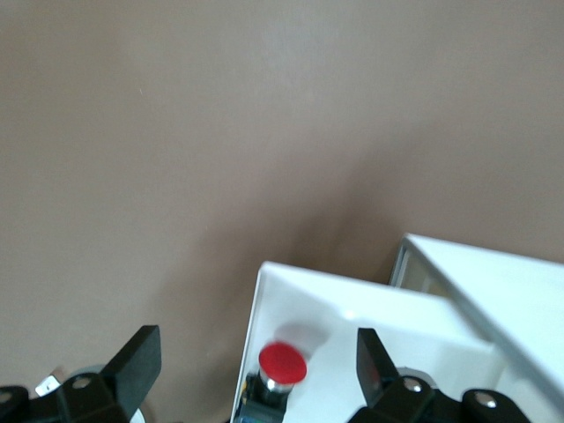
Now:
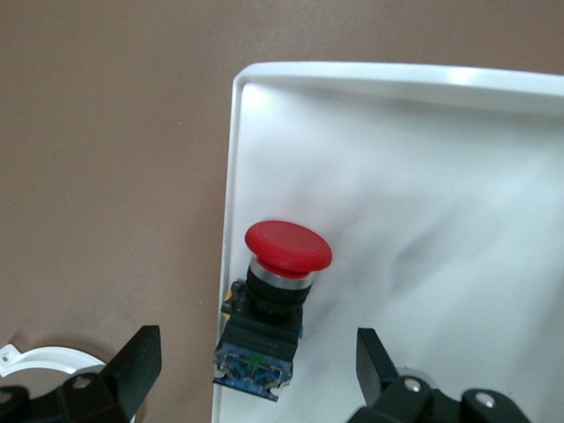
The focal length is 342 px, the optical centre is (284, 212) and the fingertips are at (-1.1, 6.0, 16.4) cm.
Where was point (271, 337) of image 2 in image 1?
[268, 414]
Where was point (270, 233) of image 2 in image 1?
[272, 357]
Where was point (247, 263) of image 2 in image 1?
[259, 369]
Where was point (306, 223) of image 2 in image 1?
[297, 346]
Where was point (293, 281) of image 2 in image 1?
[281, 387]
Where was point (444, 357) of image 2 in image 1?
out of view
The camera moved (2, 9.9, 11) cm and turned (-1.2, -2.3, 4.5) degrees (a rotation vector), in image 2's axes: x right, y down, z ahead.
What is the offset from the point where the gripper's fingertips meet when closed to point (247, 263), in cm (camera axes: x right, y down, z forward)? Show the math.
Same point in image 1: (259, 369)
Lens distortion: small
Without the rotation = (259, 369) rotated by (1.2, 2.3, -4.5) degrees = (285, 361)
Disparity in y = 361 - 263 = 98 px
Pixels from centre = 361 - 212 = 149 px
Depth = (focal length * move down - pixels from centre * move ahead) / disparity = (342 * 9.9 - 149 * 11) / 98 = (3385.8 - 1639) / 98 = 1746.8 / 98 = 17.8 cm
Right of the camera = (x - centre x) * depth / focal length = (247 - 284) * 17.8 / 342 = -1.9 cm
Down from the camera = (y - centre y) * depth / focal length = (263 - 212) * 17.8 / 342 = 2.7 cm
From the fingertips = (right, down, depth) - fingertips = (-1.9, 2.7, 17.8) - (-1.1, 6.0, 16.4) = (-0.8, -3.3, 1.4) cm
Would closing now pinch that exact spot? no
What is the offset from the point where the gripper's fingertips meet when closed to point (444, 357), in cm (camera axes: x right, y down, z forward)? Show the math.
Same point in image 1: out of view, so can't triangulate
Estimated depth ~ 17.3 cm
Right of the camera = (x - centre x) * depth / focal length = (444 - 284) * 17.3 / 342 = 8.1 cm
Down from the camera = (y - centre y) * depth / focal length = (357 - 212) * 17.3 / 342 = 7.3 cm
From the fingertips = (right, down, depth) - fingertips = (8.1, 7.3, 17.3) - (-1.1, 6.0, 16.4) = (9.2, 1.3, 0.9) cm
Would closing now pinch that exact spot? no
